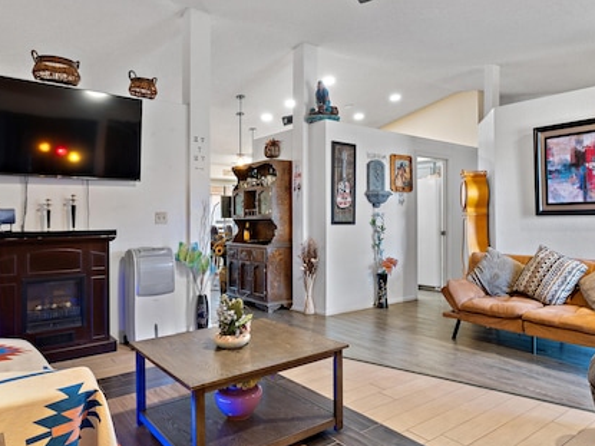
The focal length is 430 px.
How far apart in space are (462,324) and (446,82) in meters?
3.79

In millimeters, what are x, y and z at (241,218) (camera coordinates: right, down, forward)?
(-814, -64, 6497)

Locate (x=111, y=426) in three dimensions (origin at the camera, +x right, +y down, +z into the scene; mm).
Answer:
(-587, 649, 1415)

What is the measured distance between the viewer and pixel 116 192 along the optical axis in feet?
13.9

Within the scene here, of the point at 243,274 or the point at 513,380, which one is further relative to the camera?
the point at 243,274

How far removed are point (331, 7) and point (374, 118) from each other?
13.1ft

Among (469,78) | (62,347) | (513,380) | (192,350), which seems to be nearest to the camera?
(192,350)

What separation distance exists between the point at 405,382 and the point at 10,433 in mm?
2469

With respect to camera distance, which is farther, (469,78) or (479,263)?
(469,78)

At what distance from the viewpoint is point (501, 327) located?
11.7 feet

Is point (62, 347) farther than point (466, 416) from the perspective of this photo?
Yes

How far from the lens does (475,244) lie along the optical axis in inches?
192

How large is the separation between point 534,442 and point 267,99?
6.14 m

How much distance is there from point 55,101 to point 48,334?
1.98 m

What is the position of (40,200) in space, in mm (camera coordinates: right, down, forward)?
(-2203, -199, 3904)

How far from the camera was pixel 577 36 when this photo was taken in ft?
14.5

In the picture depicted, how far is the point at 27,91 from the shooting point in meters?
3.74

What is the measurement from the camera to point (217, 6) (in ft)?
14.2

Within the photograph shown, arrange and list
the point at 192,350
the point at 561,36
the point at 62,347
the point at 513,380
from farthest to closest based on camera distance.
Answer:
the point at 561,36 > the point at 62,347 > the point at 513,380 > the point at 192,350

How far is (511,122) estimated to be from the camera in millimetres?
4592

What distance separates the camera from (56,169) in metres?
3.87

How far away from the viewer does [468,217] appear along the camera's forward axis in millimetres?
4896

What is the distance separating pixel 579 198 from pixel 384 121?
476 centimetres
